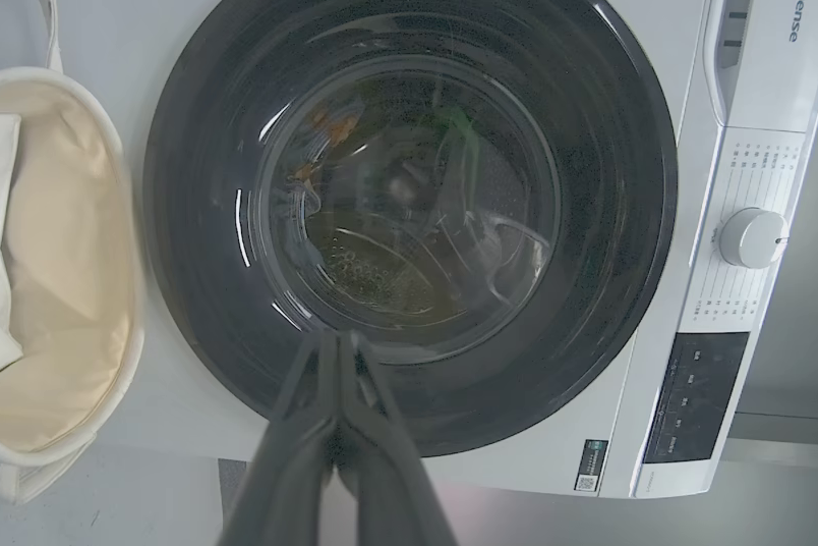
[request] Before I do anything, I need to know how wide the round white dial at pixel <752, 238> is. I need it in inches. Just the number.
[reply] 2.2
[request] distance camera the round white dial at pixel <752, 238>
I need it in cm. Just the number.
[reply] 45.4
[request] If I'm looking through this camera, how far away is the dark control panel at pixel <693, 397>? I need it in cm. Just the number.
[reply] 52.2
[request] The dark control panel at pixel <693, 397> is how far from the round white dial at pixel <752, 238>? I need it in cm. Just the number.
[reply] 17.7
